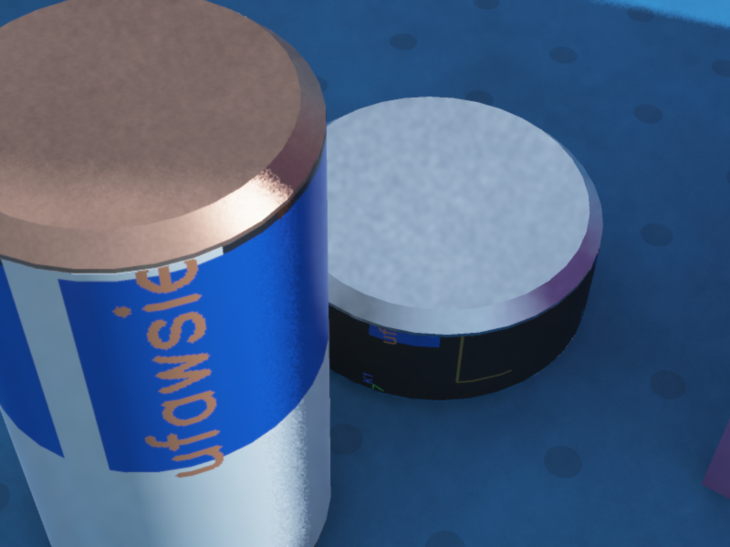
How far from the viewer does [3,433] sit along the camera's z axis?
0.288 meters

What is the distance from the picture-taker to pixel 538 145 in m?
0.310

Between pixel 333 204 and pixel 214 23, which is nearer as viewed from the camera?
pixel 214 23

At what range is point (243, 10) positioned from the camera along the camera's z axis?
40.6 centimetres

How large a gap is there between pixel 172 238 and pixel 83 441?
0.052 meters

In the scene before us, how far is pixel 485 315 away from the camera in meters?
0.272

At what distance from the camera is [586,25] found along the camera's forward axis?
40.3cm

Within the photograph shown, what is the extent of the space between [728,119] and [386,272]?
0.500 ft

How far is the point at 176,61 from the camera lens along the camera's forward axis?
0.630ft

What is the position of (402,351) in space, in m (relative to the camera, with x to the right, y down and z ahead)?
(0.009, 0.019, 0.278)

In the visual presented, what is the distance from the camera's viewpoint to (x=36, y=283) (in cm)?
17.1

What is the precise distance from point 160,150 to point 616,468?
0.156 metres

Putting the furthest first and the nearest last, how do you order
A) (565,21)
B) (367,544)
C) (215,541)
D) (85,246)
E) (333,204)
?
(565,21)
(333,204)
(367,544)
(215,541)
(85,246)

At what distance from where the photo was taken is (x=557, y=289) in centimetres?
27.9

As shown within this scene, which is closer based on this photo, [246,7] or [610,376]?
[610,376]

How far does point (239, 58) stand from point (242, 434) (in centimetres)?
6.6

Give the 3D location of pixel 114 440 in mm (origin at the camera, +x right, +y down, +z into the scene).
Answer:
(-43, 29, 199)
